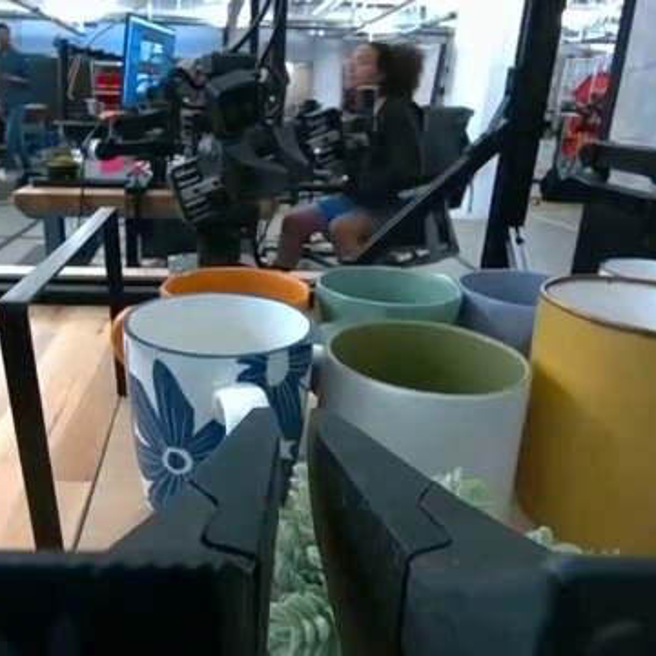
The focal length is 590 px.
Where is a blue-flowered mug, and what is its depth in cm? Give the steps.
Pixel: (230, 370)
Endpoints: (132, 404), (307, 390)
Size in pixels = √((307 − 132)² + (404 − 390)²) = 176 px
Actual size ≈ 7.5 cm
Depth = focal length × actual size / size in pixels = 590 × 7.5 / 176 = 25.1 cm
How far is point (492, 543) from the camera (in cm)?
6.0
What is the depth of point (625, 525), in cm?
26.8
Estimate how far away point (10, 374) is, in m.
0.202
